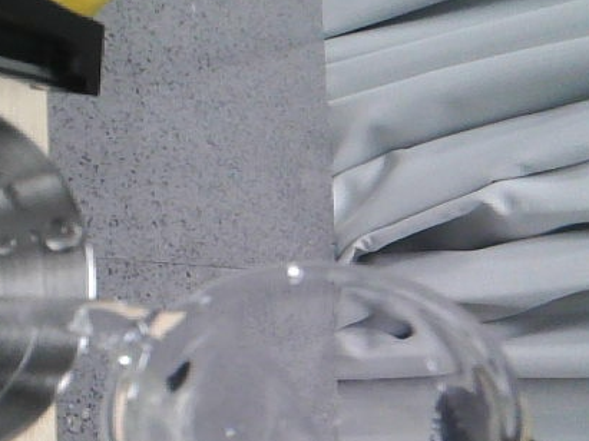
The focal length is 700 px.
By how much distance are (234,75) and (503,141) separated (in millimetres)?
204

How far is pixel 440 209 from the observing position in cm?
51.9

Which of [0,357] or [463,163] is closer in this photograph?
[0,357]

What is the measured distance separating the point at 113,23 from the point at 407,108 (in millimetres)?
267

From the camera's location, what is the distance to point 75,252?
0.11 metres

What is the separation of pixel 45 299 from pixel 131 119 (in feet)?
0.85

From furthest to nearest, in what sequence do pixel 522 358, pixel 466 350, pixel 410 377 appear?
pixel 522 358 > pixel 410 377 > pixel 466 350

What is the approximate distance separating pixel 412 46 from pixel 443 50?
0.091 feet

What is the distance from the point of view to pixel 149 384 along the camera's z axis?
9.6cm

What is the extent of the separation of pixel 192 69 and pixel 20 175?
31.7cm

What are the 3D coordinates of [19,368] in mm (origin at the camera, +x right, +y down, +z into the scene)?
(-41, 22, 107)

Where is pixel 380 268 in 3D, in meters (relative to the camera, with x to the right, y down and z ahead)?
(0.069, 0.039, 0.560)

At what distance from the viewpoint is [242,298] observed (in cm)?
10.1

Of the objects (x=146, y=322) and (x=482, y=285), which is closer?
(x=146, y=322)

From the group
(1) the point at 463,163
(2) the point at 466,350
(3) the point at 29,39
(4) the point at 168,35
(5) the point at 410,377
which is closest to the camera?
(2) the point at 466,350

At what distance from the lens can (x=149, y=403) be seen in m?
0.10

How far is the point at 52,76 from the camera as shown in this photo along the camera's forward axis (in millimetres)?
173

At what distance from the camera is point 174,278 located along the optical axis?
1.237ft

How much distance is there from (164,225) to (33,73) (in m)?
0.21

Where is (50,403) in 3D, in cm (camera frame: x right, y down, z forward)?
(-3.5, 2.6, 10.2)

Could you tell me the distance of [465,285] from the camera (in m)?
0.51

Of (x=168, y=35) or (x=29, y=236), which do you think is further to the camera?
(x=168, y=35)

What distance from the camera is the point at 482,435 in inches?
3.76
